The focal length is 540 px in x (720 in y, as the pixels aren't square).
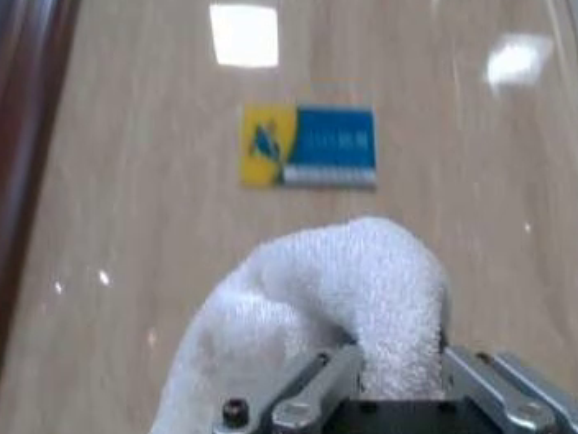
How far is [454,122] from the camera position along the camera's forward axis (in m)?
0.478

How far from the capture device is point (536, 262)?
436 millimetres

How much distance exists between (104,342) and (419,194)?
26.2 cm

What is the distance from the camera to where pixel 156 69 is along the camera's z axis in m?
0.493

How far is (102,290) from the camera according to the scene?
1.415 ft

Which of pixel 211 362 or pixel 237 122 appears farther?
pixel 237 122

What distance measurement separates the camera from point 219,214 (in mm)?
451

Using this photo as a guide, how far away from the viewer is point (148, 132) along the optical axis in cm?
47.4

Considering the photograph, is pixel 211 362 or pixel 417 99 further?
pixel 417 99

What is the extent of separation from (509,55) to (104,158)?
0.380m

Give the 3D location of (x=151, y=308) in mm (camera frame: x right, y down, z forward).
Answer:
(-101, 50, 427)

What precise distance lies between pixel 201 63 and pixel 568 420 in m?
0.423

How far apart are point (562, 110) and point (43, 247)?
460mm

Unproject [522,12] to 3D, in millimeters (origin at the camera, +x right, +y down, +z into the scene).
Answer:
(242, -160, 516)

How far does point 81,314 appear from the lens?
426mm

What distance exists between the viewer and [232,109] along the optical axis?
482mm

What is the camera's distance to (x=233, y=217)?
0.450 m

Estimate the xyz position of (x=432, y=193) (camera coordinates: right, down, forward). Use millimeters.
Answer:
(126, -16, 456)

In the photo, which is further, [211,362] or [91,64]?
[91,64]

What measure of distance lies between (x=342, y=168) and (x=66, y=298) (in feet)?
0.738

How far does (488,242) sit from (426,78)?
5.25 inches
